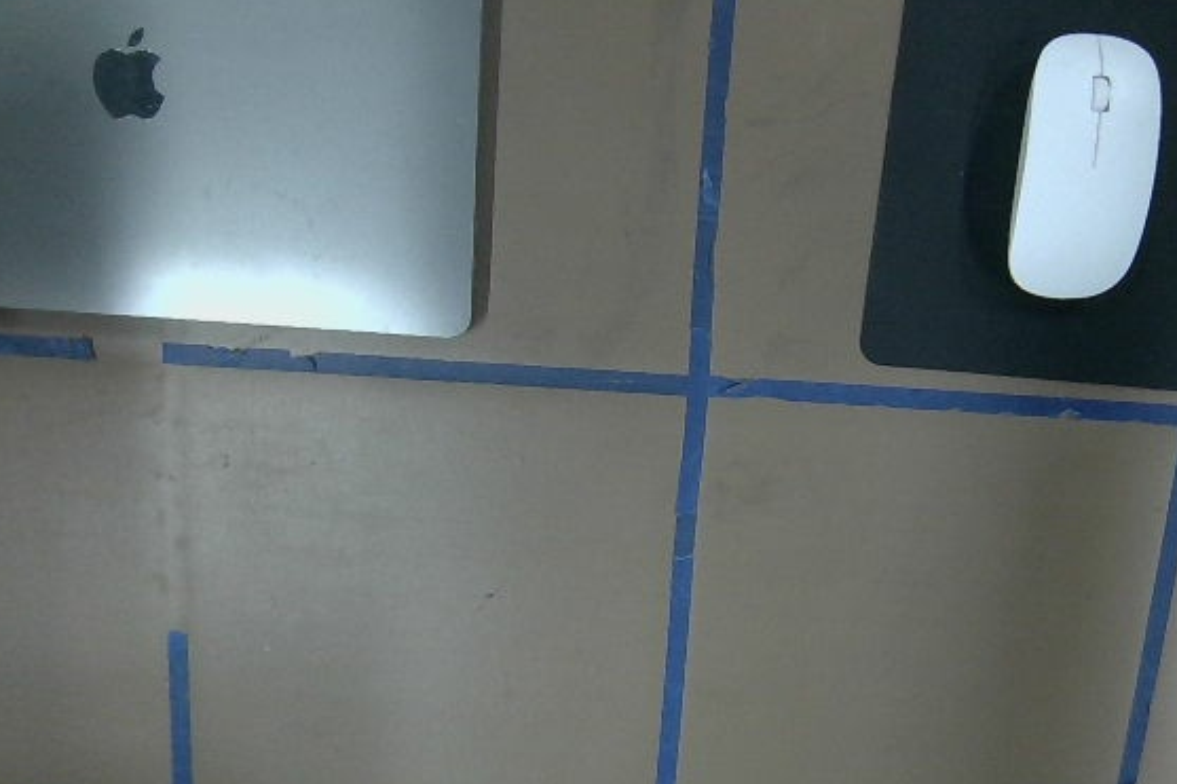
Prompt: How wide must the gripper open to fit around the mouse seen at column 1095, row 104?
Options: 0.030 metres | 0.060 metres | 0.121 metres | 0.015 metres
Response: 0.060 metres

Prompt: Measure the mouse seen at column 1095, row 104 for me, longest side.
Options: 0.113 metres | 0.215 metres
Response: 0.113 metres

